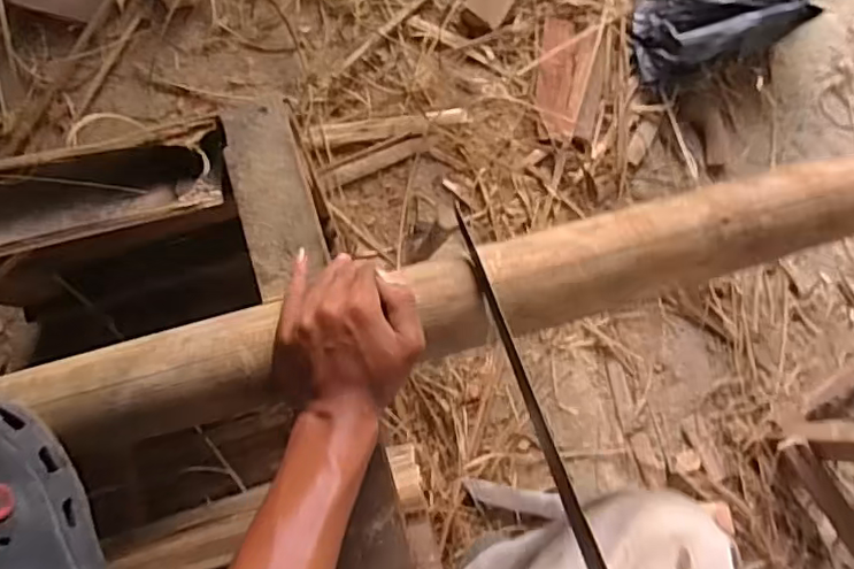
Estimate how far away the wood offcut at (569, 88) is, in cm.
105.6
